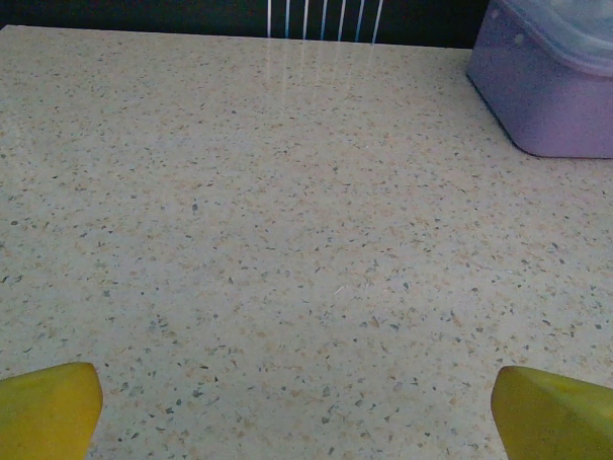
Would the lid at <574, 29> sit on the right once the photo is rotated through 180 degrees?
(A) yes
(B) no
(B) no
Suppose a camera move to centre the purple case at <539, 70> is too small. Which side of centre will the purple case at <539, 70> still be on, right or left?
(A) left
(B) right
(B) right
